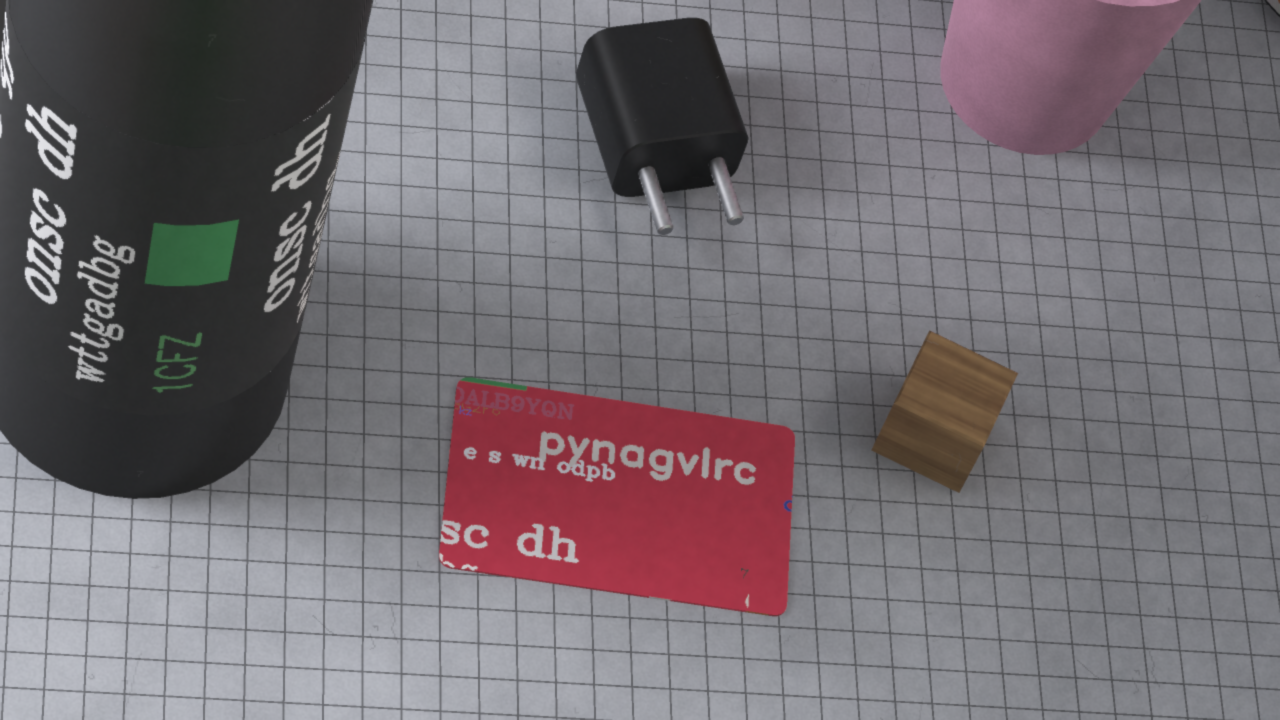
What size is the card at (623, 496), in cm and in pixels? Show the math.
Actual size ≈ 8.6 cm
Endpoints: (447, 471), (790, 521)
Apparent size = sqrt((790 - 447)^2 + (521 - 471)^2) = 347 px
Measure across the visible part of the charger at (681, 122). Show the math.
Actual size ≈ 3.7 cm
Endpoints: (599, 149), (736, 105)
Apparent size = sqrt((736 - 599)^2 + (149 - 105)^2) = 144 px
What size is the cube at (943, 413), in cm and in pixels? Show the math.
Actual size ≈ 3.3 cm
Endpoints: (916, 471), (973, 352)
Apparent size = sqrt((973 - 916)^2 + (471 - 352)^2) = 132 px
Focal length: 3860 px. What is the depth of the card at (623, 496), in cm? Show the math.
Distance from the camera = focal length * actual size / apparent size = 3860 * 8.6 / 347 = 95.7 cm
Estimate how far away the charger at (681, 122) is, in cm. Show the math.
Distance from the camera = focal length * actual size / apparent size = 3860 * 3.7 / 144 = 99.2 cm
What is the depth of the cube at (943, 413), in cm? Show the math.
Distance from the camera = focal length * actual size / apparent size = 3860 * 3.3 / 132 = 96.5 cm
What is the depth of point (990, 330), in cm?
99.6
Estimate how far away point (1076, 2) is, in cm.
95.7
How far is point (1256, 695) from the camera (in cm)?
95.4
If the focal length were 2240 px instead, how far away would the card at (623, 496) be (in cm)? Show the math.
Distance from the camera = focal length * actual size / apparent size = 2240 * 8.6 / 347 = 55.5 cm
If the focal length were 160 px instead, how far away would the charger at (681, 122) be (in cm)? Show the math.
Distance from the camera = focal length * actual size / apparent size = 160 * 3.7 / 144 = 4.1 cm
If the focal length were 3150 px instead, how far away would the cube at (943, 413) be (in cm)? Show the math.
Distance from the camera = focal length * actual size / apparent size = 3150 * 3.3 / 132 = 78.8 cm
